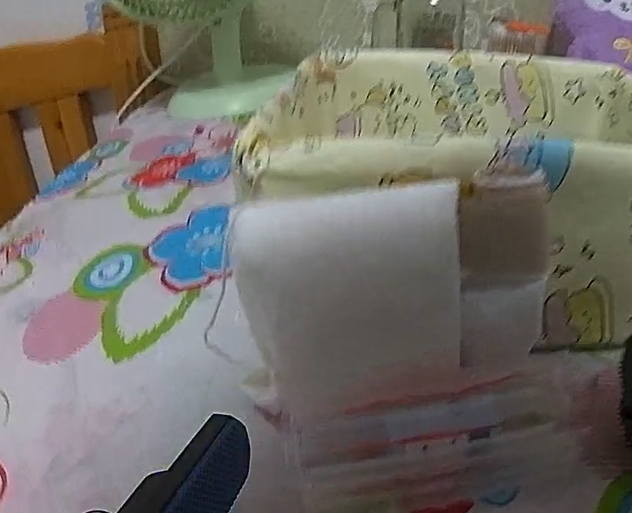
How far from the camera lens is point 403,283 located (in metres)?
0.152

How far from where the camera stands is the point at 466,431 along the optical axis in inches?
6.03

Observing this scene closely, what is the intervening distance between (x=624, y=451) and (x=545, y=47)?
23.82 inches

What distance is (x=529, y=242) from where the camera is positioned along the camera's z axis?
0.485 feet

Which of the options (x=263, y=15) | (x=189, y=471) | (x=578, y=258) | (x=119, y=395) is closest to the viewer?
(x=189, y=471)

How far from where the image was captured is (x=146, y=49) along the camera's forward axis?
0.638 meters

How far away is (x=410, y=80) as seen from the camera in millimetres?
280

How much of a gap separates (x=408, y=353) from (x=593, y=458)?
0.081 m

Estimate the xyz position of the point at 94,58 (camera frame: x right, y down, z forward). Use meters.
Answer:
(-0.341, -0.282, 0.647)

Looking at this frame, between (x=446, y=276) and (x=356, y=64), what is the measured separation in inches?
7.02

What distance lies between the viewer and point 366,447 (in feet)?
0.499

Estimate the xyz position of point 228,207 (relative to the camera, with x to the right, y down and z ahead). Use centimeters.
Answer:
(-6.3, -3.4, 34.9)

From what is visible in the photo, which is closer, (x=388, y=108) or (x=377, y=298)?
(x=377, y=298)

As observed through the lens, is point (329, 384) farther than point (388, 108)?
No

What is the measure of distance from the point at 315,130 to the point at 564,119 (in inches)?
5.99

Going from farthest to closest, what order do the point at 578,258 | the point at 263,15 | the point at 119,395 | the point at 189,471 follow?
the point at 263,15, the point at 119,395, the point at 578,258, the point at 189,471

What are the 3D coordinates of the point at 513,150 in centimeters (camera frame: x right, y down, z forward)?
(6.1, -3.4, 14.7)

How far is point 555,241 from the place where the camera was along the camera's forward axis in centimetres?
16.4

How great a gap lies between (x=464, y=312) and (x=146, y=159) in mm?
372

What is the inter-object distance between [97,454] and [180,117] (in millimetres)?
434

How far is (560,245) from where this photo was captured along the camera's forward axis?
165 millimetres

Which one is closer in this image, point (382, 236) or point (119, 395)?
point (382, 236)

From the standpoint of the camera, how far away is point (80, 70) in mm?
660
